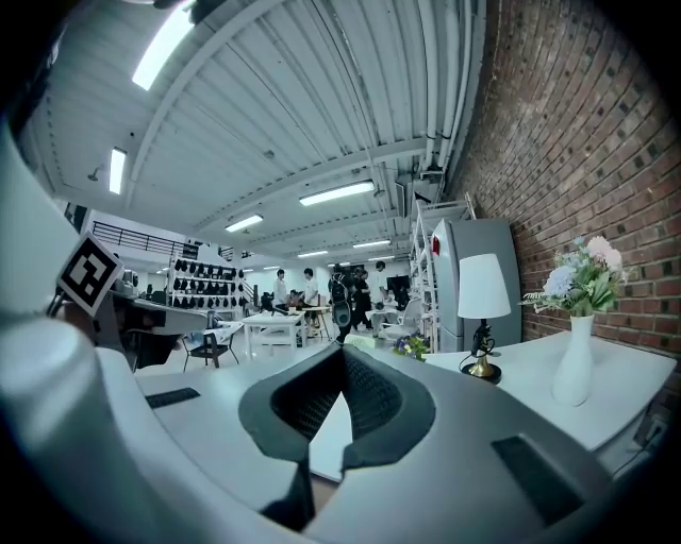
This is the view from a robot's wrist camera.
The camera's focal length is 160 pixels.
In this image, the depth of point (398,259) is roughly 412 centimeters.
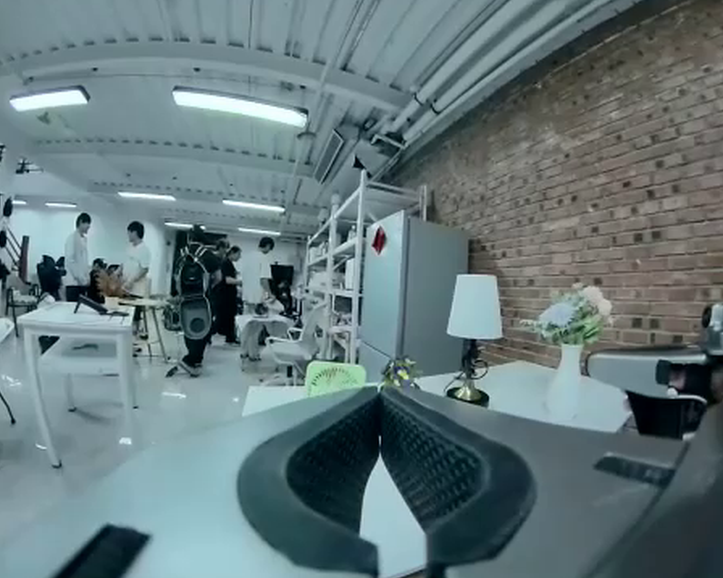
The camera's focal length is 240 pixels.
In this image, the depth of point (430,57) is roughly 138 centimeters.
